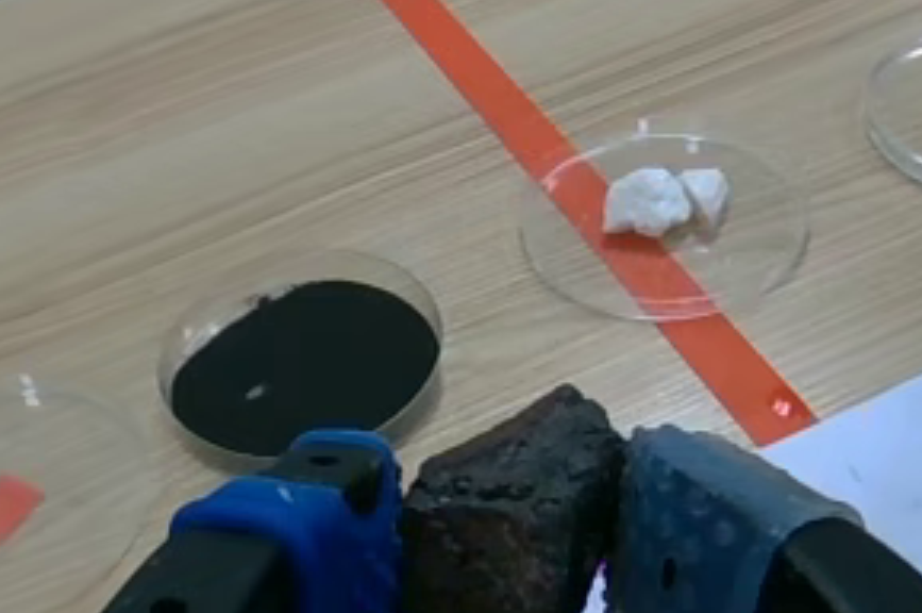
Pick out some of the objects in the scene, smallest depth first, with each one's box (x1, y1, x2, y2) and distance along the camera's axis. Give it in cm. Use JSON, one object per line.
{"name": "black powder", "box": [169, 281, 440, 460], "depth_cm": 38.8}
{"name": "white chunk", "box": [603, 166, 692, 239], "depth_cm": 39.9}
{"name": "white chunk", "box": [676, 169, 731, 230], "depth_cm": 40.0}
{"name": "clear petri dish", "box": [517, 118, 810, 322], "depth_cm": 40.2}

